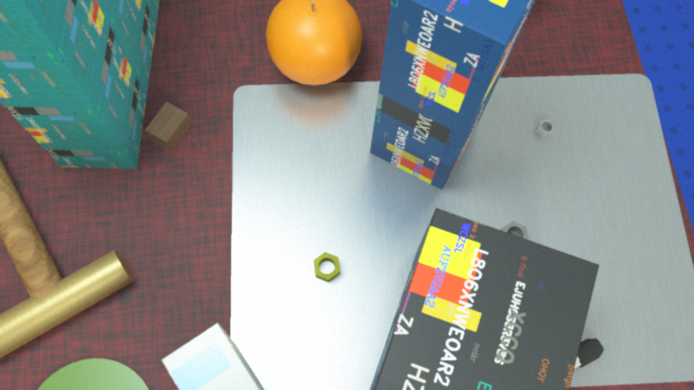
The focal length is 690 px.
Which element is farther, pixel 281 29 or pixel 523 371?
pixel 281 29

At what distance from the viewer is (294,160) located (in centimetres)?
55.7

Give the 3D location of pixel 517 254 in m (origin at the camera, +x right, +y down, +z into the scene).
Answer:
(0.108, 0.038, 0.432)

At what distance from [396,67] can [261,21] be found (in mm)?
219

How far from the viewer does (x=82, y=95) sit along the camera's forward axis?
17.17 inches

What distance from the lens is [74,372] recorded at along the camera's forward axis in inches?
19.33

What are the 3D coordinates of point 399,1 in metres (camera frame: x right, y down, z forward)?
(0.028, -0.104, 0.368)

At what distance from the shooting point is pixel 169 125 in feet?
1.79

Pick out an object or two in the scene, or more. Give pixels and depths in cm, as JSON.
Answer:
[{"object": "nut", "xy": [326, 258], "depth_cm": 52.2}, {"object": "block", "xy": [169, 126], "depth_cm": 54.5}]

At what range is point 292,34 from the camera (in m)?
0.52

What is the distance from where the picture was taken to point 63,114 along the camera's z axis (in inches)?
18.16

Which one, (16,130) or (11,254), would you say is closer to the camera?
(11,254)

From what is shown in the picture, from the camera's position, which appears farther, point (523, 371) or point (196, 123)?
point (196, 123)

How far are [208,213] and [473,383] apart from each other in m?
0.25

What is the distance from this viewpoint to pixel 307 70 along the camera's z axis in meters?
0.54

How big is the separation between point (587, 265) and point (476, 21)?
0.17 meters

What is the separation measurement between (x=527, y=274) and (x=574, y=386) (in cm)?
12.7

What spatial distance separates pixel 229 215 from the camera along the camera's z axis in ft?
1.77
